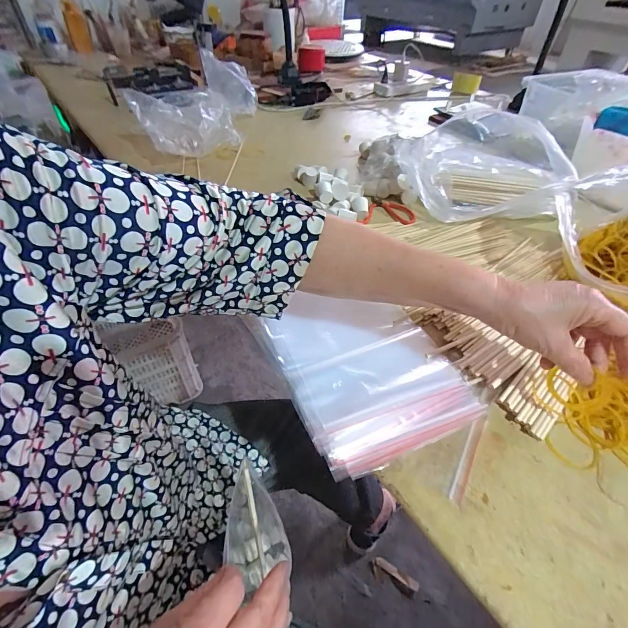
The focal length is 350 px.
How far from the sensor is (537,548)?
0.29 metres

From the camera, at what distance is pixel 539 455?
0.34m

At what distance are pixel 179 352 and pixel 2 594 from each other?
32.92 inches

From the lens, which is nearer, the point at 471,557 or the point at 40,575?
the point at 40,575

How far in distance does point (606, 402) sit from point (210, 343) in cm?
118.7

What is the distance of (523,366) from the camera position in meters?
0.40

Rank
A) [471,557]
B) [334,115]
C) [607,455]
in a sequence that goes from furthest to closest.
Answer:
[334,115] > [607,455] > [471,557]

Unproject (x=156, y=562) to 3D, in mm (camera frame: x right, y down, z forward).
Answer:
(-151, 238, 338)

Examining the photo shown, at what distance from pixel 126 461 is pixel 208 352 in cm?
102.5

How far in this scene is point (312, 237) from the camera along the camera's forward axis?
0.31 m

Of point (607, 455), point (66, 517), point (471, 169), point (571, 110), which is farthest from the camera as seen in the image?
point (571, 110)

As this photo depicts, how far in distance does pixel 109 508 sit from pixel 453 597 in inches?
35.36

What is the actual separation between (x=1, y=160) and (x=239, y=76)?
2.869 feet

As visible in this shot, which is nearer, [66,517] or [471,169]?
[66,517]

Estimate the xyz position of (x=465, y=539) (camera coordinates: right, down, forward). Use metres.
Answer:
(0.124, 0.185, 0.291)

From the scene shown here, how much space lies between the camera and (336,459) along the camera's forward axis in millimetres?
330

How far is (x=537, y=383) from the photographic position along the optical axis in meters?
0.39

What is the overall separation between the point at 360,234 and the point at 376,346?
0.16m

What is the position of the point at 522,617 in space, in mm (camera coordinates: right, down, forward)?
(153, 223, 260)

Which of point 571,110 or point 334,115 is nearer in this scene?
point 571,110

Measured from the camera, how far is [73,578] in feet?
0.81

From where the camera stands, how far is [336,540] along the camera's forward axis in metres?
0.92

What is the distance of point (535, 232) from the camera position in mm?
611
